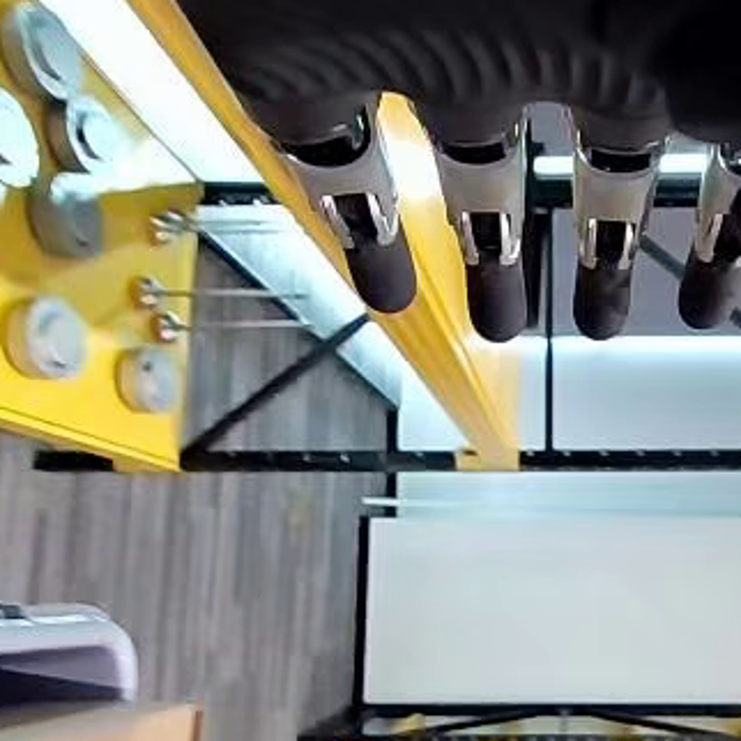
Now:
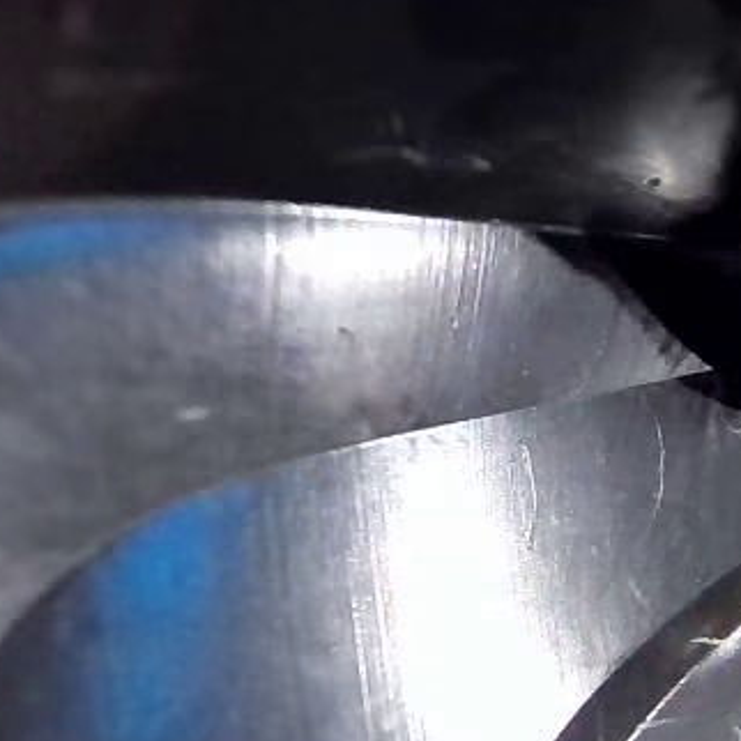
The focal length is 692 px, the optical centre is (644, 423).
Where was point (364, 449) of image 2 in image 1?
out of view
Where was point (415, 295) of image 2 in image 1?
out of view
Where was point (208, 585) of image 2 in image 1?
out of view
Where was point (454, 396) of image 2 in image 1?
out of view
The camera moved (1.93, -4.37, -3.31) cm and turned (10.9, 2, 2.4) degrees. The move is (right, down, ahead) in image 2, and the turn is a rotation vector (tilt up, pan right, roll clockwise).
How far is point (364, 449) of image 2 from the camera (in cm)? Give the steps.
Same point in image 1: out of view, so can't triangulate
Estimated depth ≈ 7.3 cm
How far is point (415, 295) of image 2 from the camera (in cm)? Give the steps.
Same point in image 1: out of view, so can't triangulate
Estimated depth ≈ 7.2 cm
